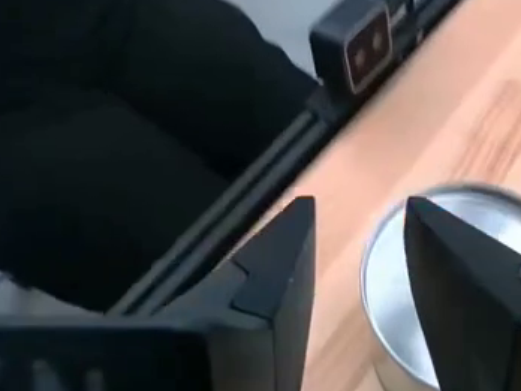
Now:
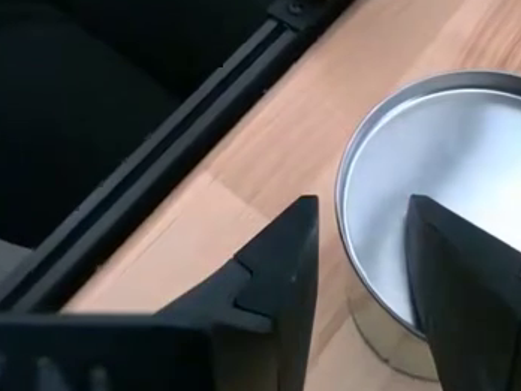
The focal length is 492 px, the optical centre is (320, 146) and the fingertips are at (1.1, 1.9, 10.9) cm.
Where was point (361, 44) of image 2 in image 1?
[381, 130]
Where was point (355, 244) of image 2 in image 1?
[377, 317]
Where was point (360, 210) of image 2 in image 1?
[384, 296]
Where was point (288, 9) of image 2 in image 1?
[320, 105]
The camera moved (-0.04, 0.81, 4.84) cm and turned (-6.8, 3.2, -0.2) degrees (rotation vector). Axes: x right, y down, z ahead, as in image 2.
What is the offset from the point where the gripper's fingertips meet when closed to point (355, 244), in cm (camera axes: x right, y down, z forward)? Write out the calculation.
Match in image 1: (377, 317)
Lens distortion: small
With the camera's turn undone = (377, 317) rotated by (6.8, -3.2, 0.2) degrees = (347, 253)
Disparity in y = 253 - 244 = 9 px, too small to triangulate
Estimated depth ≈ 10.5 cm
Right of the camera = (x - centre x) · depth / focal length = (355 - 320) · 10.5 / 492 = 0.7 cm
Down from the camera = (y - centre y) · depth / focal length = (244 - 146) · 10.5 / 492 = 2.1 cm
Offset = (right, down, depth) - fingertips = (0.7, 2.1, 10.5) - (1.1, 1.9, 10.9) = (-0.4, 0.2, -0.4) cm
Would the fingertips close on that exact spot? yes
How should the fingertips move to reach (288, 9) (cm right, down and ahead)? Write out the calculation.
Match in image 1: (320, 105)
Lens distortion: small
With the camera's turn undone = (320, 105) rotated by (6.8, -3.2, 0.2) degrees = (292, 45)
Disparity in y = 45 - 9 = 36 px
Pixels from centre = 45 - 146 = -101 px
Depth = (focal length · move down - pixels from centre · move ahead) / disparity = (492 · 0.81 - (-101) · 4.84) / 36 = (398.52 - (-488.84)) / 36 = 887.36 / 36 = 24.6 cm
Right of the camera = (x - centre x) · depth / focal length = (288 - 320) · 24.6 / 492 = -1.6 cm
Down from the camera = (y - centre y) · depth / focal length = (9 - 146) · 24.6 / 492 = -6.9 cm
Offset = (right, down, depth) - fingertips = (-1.6, -6.9, 24.6) - (1.1, 1.9, 10.9) = (-2.7, -8.8, 13.7) cm
Would the fingertips close on that exact spot? no
